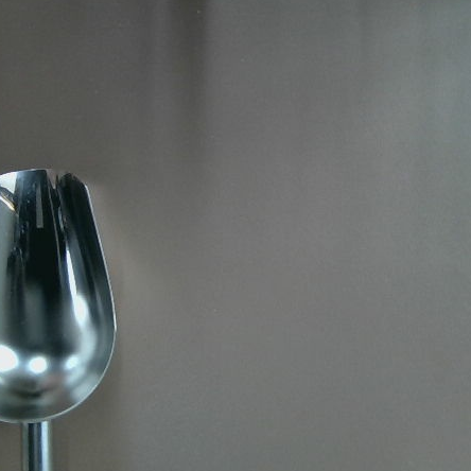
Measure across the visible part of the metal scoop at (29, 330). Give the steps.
Actual size ≈ 14.8 cm
Endpoints: (15, 421), (55, 172)
Apparent size = √((55 - 15)² + (421 - 172)²) = 252 px
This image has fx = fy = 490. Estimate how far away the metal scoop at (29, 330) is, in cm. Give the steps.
Distance from the camera = focal length × actual size / apparent size = 490 × 14.8 / 252 = 28.8 cm
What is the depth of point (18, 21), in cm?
31.0
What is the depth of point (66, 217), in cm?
30.2
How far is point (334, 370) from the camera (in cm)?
33.4
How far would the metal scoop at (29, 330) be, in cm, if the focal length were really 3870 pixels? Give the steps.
Distance from the camera = focal length × actual size / apparent size = 3870 × 14.8 / 252 = 227.3 cm
